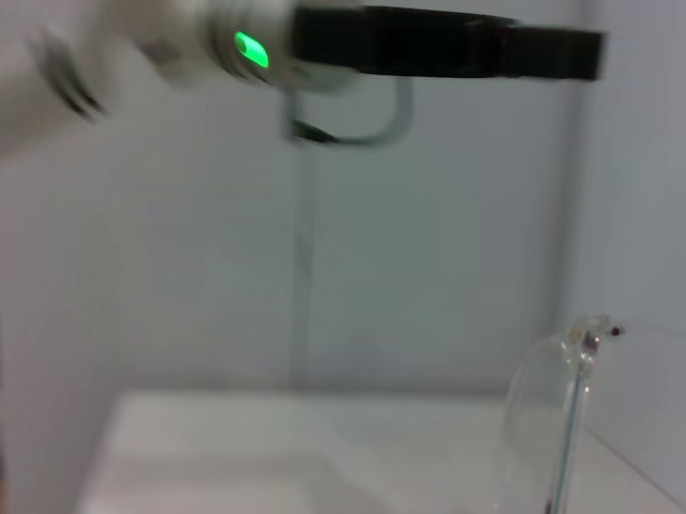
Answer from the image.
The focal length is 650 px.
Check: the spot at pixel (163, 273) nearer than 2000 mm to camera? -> Yes
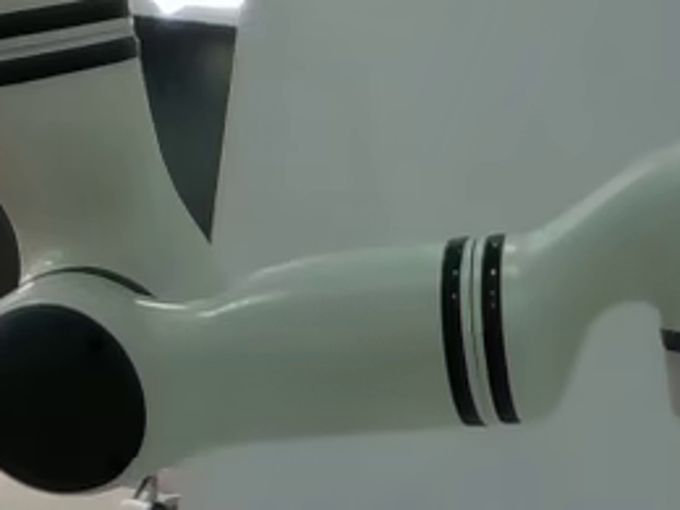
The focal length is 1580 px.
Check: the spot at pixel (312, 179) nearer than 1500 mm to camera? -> Yes
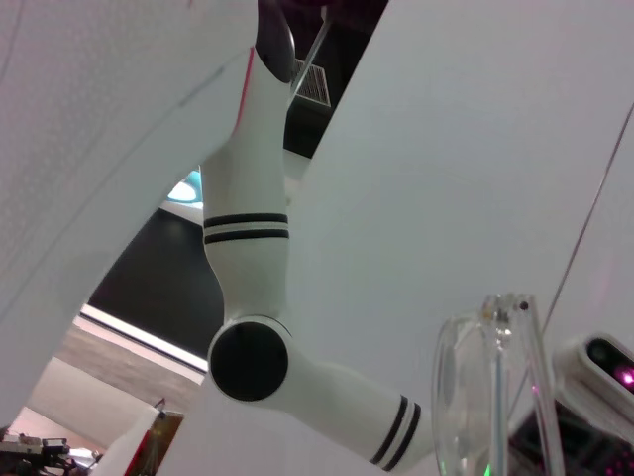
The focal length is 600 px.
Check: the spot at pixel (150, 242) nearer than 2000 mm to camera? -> No
